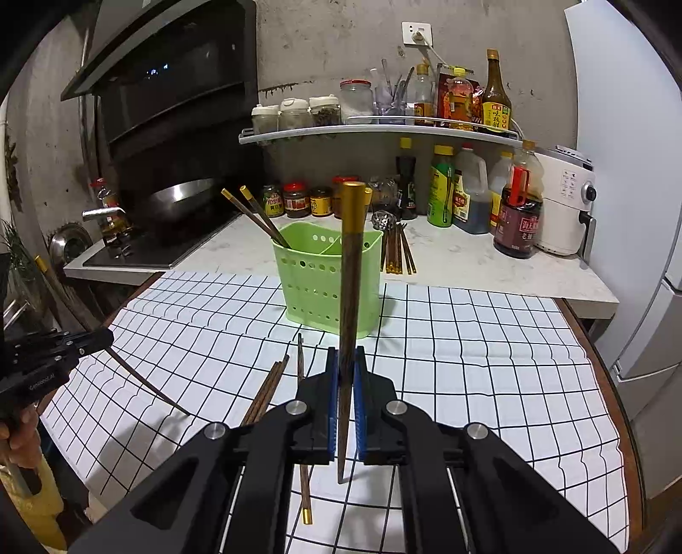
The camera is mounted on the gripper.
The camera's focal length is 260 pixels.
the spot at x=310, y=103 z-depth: 0.60 metres.
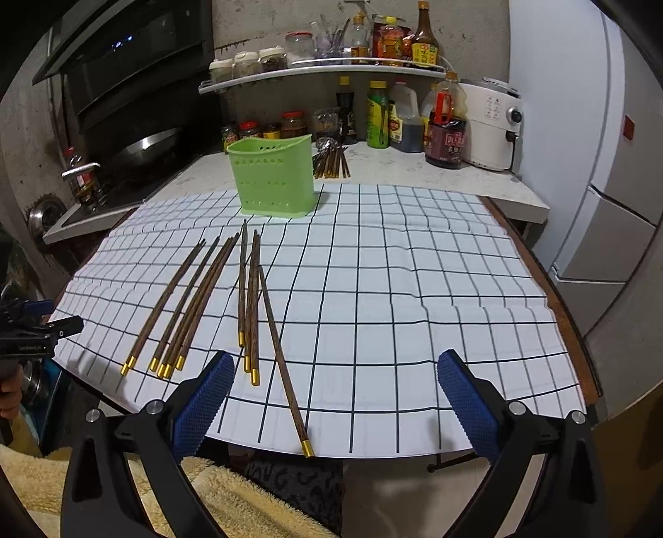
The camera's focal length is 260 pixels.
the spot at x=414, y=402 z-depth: 0.21 metres.
